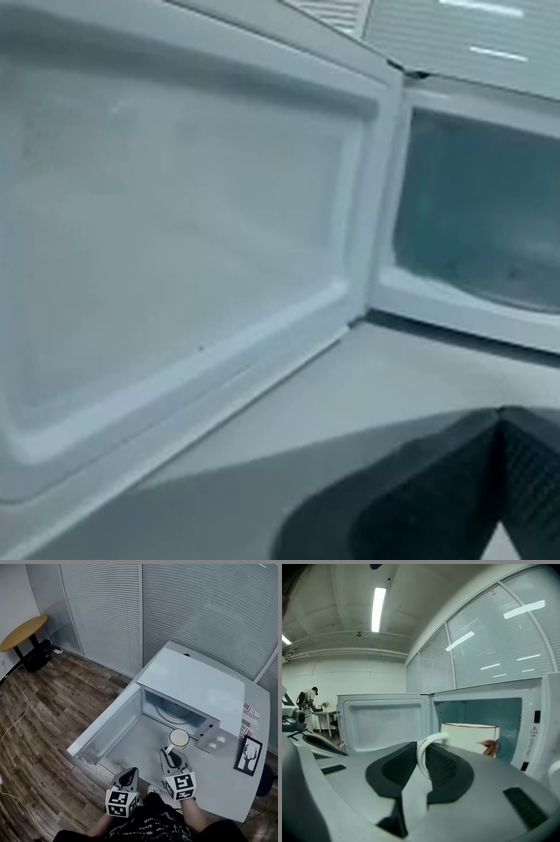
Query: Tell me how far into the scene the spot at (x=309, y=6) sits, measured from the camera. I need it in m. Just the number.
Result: 1.091
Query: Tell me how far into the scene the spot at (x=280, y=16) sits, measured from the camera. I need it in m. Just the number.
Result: 0.196
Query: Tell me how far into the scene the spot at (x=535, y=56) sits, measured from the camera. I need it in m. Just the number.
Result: 0.744
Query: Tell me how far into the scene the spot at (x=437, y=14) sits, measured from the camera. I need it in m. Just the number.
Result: 0.865
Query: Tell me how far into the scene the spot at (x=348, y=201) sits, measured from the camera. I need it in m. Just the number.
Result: 0.331
